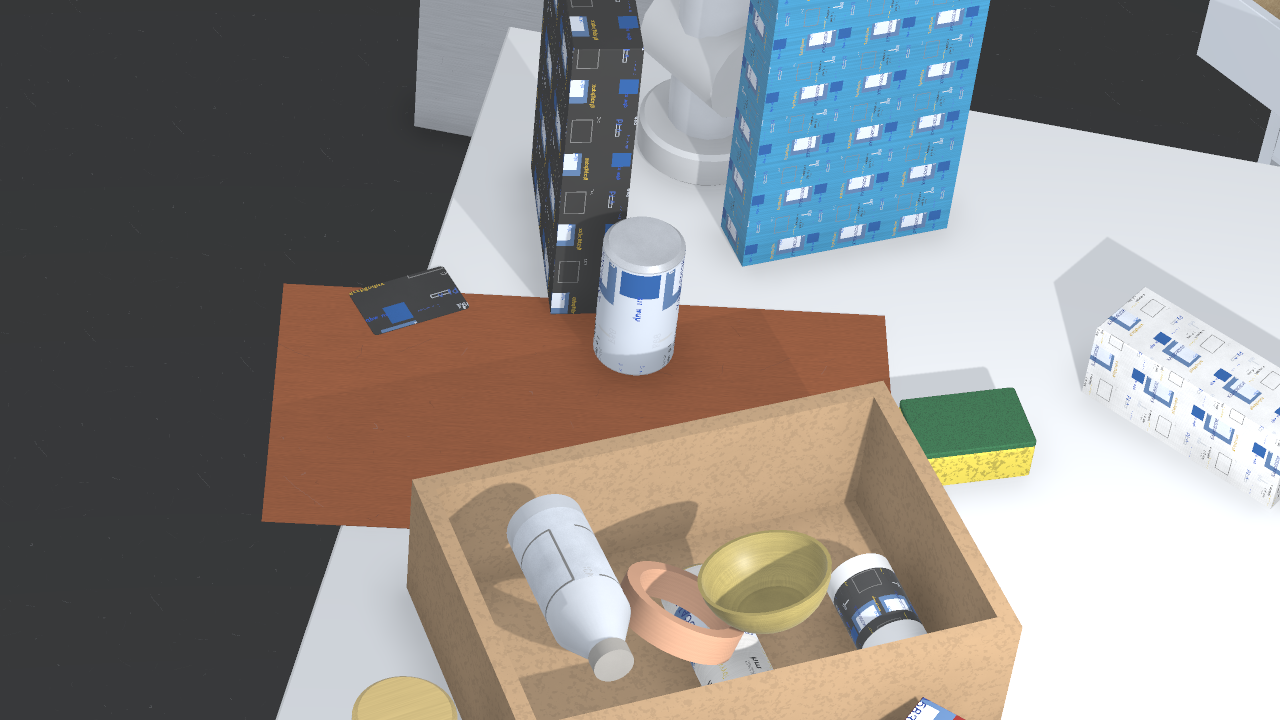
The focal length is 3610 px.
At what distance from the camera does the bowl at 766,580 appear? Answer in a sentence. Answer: In camera coordinates, the bowl at 766,580 has a depth of 2.66 meters.
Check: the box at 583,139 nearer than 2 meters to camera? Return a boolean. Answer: False
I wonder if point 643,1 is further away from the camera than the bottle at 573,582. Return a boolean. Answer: True
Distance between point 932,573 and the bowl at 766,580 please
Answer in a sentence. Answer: Measured in 3D, the distance from point 932,573 to the bowl at 766,580 is 0.14 meters.
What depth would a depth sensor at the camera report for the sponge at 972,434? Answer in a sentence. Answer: From the lens, the sponge at 972,434 is about 2.85 meters away.
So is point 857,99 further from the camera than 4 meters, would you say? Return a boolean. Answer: False
